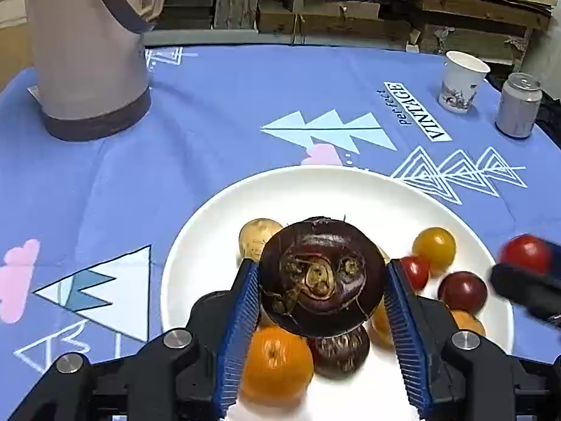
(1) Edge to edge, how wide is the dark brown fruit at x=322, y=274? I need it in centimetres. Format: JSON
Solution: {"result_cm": 3.9}
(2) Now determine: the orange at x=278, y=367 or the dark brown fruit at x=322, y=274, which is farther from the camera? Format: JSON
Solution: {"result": "orange"}
